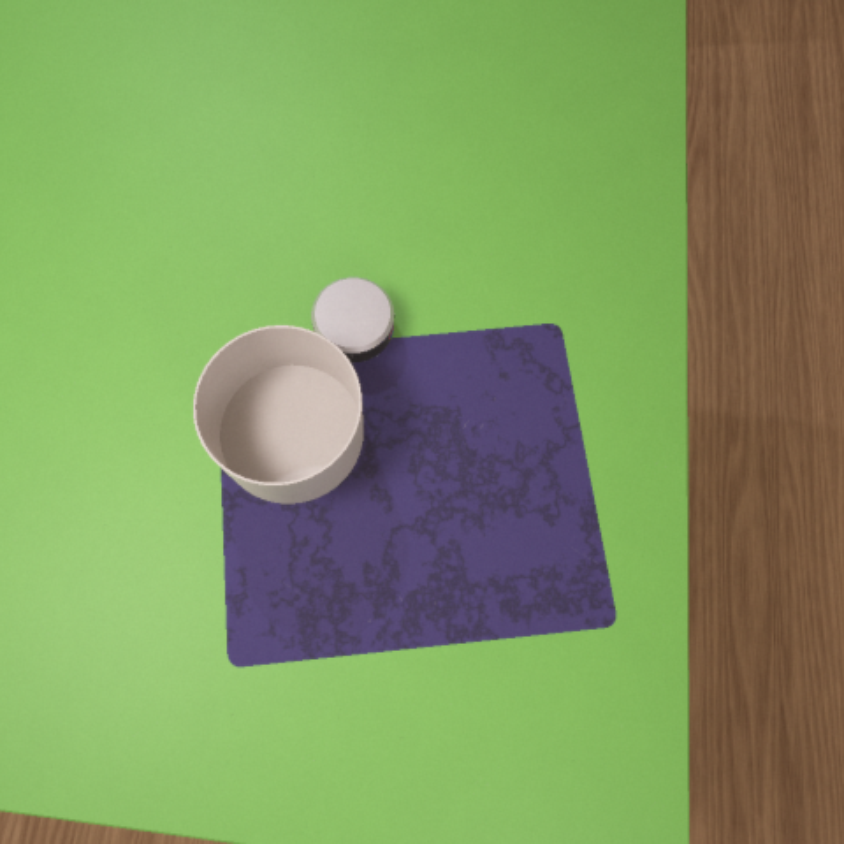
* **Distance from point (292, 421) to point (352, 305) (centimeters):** 13.3
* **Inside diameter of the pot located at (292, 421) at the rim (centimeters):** 14.5
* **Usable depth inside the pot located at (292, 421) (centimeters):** 9.2
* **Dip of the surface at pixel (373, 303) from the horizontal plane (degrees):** 0
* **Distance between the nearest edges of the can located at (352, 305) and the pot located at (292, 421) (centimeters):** 1.6
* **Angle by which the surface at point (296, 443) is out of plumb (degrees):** 90
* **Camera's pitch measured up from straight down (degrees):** 17
